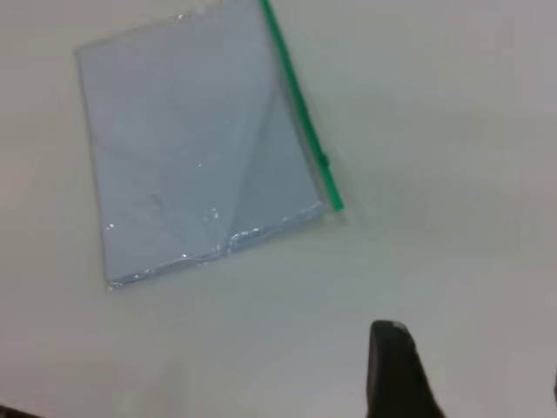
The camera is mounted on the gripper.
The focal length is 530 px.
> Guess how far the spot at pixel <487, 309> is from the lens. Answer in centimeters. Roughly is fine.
44 centimeters
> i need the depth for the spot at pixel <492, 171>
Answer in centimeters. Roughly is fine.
49 centimeters
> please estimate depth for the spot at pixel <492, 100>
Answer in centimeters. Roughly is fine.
52 centimeters
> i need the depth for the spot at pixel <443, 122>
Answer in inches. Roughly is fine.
20 inches
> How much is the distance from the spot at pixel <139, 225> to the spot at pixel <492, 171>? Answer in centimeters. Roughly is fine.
34 centimeters
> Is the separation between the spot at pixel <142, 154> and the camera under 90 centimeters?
yes
